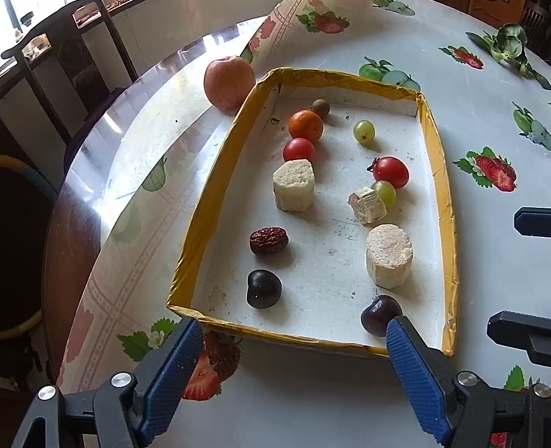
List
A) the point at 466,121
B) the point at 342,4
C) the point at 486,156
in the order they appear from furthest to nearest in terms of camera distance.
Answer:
the point at 342,4, the point at 466,121, the point at 486,156

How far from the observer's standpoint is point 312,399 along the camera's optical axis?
171 millimetres

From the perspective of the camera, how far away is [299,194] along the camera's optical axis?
231 millimetres

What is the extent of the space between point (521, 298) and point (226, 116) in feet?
1.271

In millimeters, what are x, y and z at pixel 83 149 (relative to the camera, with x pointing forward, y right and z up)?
(424, -346, 139)

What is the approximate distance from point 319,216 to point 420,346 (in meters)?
0.169

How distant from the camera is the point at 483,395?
0.055 metres

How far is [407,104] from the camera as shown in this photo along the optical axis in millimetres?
305

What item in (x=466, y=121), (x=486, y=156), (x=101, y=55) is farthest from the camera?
(x=101, y=55)

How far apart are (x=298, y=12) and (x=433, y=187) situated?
38.8 centimetres

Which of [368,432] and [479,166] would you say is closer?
[368,432]

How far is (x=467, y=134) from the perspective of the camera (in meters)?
0.299

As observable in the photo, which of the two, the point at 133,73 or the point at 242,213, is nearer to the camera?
the point at 242,213

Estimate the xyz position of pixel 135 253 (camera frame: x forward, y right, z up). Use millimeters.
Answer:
(219, -116, -22)

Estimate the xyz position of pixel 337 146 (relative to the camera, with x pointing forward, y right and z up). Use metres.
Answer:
(0.294, 0.064, 0.083)

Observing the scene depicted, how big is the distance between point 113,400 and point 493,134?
454mm

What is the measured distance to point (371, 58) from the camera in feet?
1.235

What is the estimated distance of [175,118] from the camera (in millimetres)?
419

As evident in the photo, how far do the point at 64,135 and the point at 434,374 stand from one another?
1206mm

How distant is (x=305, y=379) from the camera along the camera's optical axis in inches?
7.06

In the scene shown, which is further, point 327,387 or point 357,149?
point 357,149

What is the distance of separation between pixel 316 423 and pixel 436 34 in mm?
610

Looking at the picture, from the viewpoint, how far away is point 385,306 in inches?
6.78
